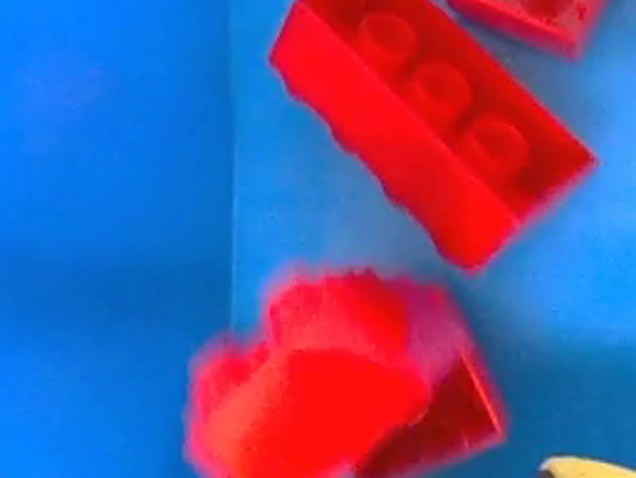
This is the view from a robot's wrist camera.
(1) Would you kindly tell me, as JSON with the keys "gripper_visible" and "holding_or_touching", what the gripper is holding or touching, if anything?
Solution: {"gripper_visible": "not clearly", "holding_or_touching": "nothing that can be clearly seen"}
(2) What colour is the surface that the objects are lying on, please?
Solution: Blue
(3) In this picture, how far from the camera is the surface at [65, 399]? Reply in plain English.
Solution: Measured from the camera, the surface at [65, 399] is 165 mm away.
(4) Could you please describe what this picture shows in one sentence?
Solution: Red toy building bricks and a blurry, soft-looking red object lie on a blue surface, with part of a pale yellowish item at the bottom right corner.
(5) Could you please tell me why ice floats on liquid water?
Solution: Ice floats because it is less dense than liquid water.
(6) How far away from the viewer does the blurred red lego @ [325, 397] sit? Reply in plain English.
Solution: Looking through the camera, the blurred red lego @ [325, 397] is about 136 mm away.
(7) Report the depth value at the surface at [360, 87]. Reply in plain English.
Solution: The depth of the surface at [360, 87] is 194 mm.
